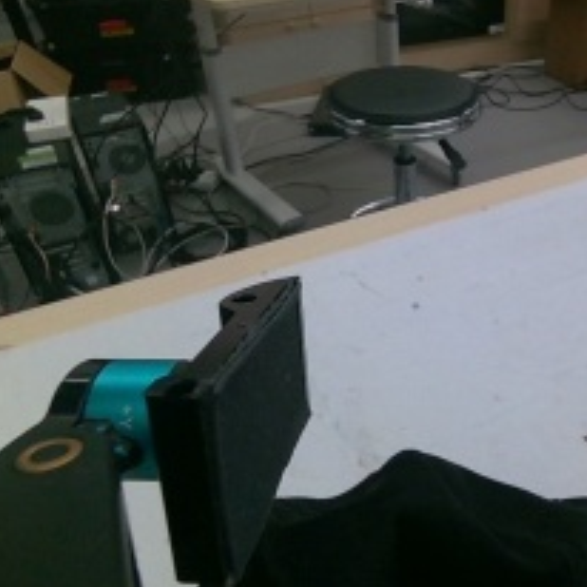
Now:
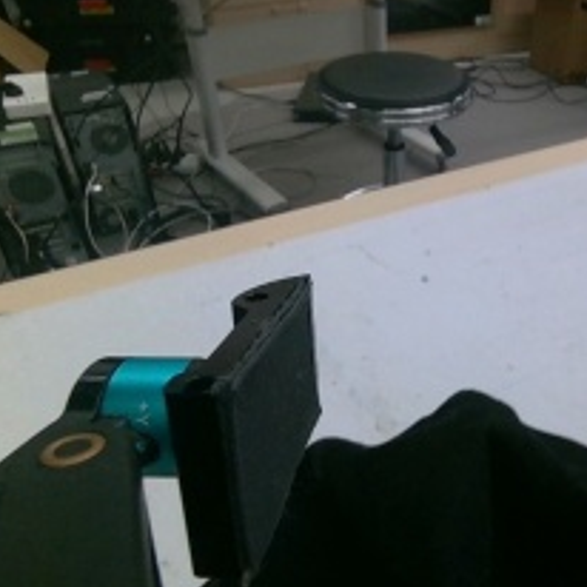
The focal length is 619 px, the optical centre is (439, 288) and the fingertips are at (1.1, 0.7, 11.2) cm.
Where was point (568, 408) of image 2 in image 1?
[553, 441]
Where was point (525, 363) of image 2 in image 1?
[512, 393]
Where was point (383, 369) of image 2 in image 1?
[369, 400]
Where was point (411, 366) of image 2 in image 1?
[398, 397]
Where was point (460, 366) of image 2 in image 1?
[446, 397]
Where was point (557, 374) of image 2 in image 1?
[544, 405]
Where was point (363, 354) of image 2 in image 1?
[350, 386]
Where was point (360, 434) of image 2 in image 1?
[339, 471]
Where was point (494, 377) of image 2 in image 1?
[479, 409]
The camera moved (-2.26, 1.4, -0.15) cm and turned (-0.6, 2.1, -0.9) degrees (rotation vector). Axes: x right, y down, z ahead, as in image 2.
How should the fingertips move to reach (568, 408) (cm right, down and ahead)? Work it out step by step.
Match in image 1: (553, 441)
Lens distortion: small
Without the rotation = (553, 441) rotated by (0.6, -2.1, 0.9) degrees = (527, 435)
Shift in x = 527 - 568 = -41 px
Pixels from centre = 527 - 439 = 88 px
Depth = (focal length × move right - pixels from centre × move ahead) / shift = (619 × (-2.26) - 88 × (-0.15)) / (-41) = (-1398.94 - (-13.2)) / (-41) = -1385.74 / (-41) = 33.8 cm
Right of the camera = (x - centre x) × depth / focal length = (568 - 439) × 33.8 / 619 = 7.0 cm
Down from the camera = (y - centre y) × depth / focal length = (408 - 288) × 33.8 / 619 = 6.6 cm
Offset = (right, down, depth) - fingertips = (7.0, 6.6, 33.8) - (1.1, 0.7, 11.2) = (5.9, 5.9, 22.6) cm
Between the fingers? no
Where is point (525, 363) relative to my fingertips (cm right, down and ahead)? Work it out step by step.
Match in image 1: (512, 393)
Lens distortion: small
Without the rotation = (512, 393) rotated by (0.6, -2.1, 0.9) degrees = (487, 387)
Shift in x = 487 - 525 = -38 px
Pixels from centre = 487 - 439 = 48 px
Depth = (focal length × move right - pixels from centre × move ahead) / shift = (619 × (-2.26) - 48 × (-0.15)) / (-38) = (-1398.94 - (-7.2)) / (-38) = -1391.74 / (-38) = 36.6 cm
Right of the camera = (x - centre x) × depth / focal length = (525 - 439) × 36.6 / 619 = 5.1 cm
Down from the camera = (y - centre y) × depth / focal length = (363 - 288) × 36.6 / 619 = 4.4 cm
Offset = (right, down, depth) - fingertips = (5.1, 4.4, 36.6) - (1.1, 0.7, 11.2) = (4.0, 3.7, 25.4) cm
Between the fingers? no
